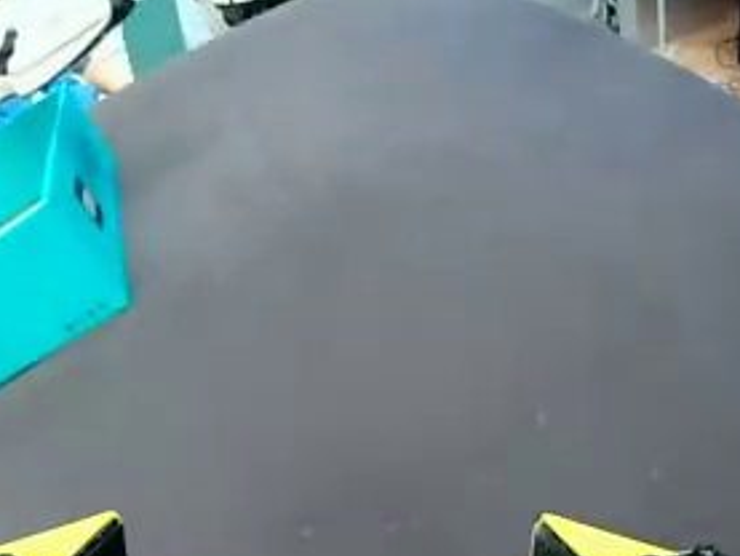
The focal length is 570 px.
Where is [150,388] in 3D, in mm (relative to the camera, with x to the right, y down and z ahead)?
(-178, 90, 431)

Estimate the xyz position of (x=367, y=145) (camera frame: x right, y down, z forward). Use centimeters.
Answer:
(-0.2, -13.8, 58.0)

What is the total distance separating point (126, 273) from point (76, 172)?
12.6 cm

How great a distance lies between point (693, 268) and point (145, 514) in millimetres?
434

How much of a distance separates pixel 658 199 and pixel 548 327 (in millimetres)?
162

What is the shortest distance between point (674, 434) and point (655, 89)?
0.39 meters

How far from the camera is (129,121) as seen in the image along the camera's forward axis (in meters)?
0.84

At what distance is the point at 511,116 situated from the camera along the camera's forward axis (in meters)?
0.55

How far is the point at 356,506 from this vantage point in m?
0.32

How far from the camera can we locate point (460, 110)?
22.85 inches

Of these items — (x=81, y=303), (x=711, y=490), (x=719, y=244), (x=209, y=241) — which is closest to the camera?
(x=711, y=490)

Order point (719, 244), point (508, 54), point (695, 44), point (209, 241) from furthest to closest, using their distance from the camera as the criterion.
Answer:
1. point (695, 44)
2. point (508, 54)
3. point (209, 241)
4. point (719, 244)

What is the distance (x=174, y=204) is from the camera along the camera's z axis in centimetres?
61.1

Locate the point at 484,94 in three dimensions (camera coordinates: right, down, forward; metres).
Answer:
(0.127, -0.201, 0.590)

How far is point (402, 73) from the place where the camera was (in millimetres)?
673

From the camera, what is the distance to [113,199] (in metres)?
0.64

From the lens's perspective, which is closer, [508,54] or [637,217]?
[637,217]

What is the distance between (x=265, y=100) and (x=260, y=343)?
414 mm

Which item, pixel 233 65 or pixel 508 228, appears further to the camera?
pixel 233 65

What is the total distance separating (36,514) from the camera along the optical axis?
0.37 meters

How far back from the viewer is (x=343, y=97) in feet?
2.19

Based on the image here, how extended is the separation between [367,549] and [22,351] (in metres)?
0.40

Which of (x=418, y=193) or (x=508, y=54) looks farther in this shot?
(x=508, y=54)
